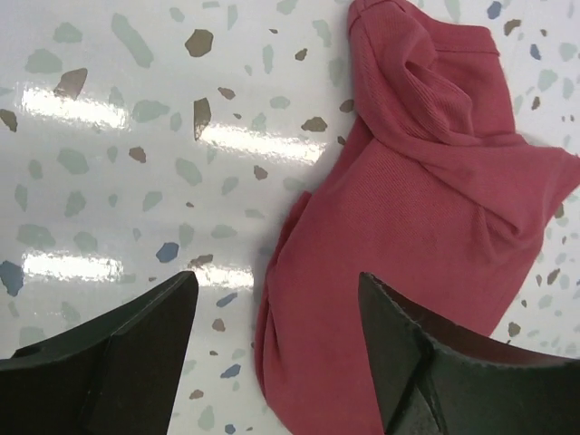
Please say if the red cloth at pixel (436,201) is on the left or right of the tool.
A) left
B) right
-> B) right
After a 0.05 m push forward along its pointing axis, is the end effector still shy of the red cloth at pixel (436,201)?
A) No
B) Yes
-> B) Yes
